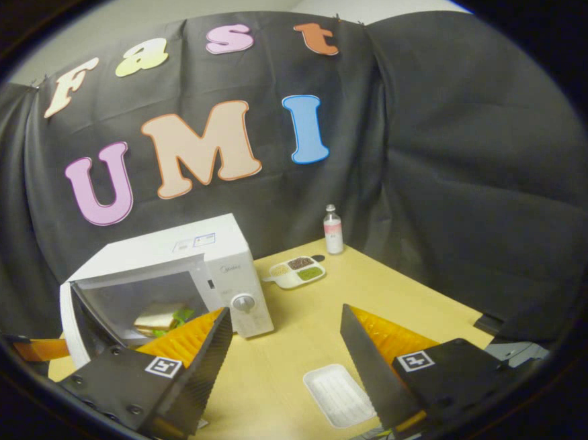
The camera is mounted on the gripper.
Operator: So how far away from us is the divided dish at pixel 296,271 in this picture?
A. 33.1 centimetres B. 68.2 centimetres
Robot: B.
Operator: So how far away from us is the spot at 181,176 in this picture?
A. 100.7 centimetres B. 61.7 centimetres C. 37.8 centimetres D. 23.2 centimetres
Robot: B.
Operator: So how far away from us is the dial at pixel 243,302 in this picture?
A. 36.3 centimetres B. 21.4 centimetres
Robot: A.
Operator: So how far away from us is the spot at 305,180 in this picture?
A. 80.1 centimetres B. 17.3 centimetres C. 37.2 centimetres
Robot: A.
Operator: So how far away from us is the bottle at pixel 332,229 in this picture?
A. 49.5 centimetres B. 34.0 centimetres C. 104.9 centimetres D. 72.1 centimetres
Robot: D.
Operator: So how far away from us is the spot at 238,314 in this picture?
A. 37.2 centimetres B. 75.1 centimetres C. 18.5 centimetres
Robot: A.
